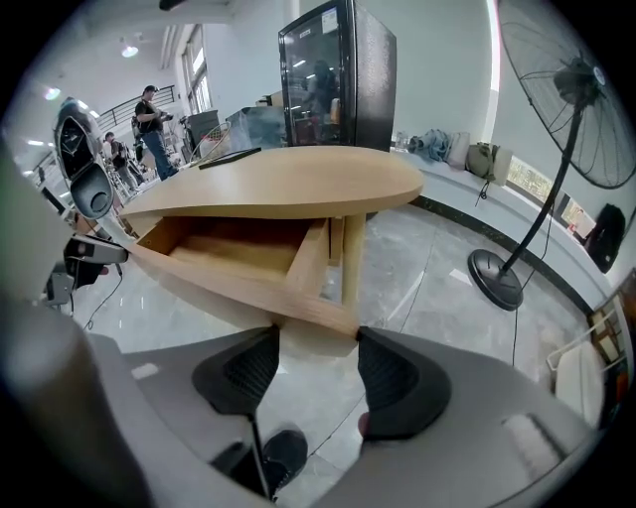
From the viewpoint of this photo, the point at column 394, row 283 is 59.5 centimetres away.
Along the camera's viewing axis, the point at column 265, row 128 is 116.1 centimetres out.
Along the optical axis, the point at column 225, row 167 lies beyond the point at column 327, row 246 by 12.7 centimetres.
In camera coordinates, the point at column 358, row 245 has a depth of 24.6 centimetres.
The distance separating the point at column 394, row 283 and the point at column 225, row 167 is roughly 73.0 centimetres.
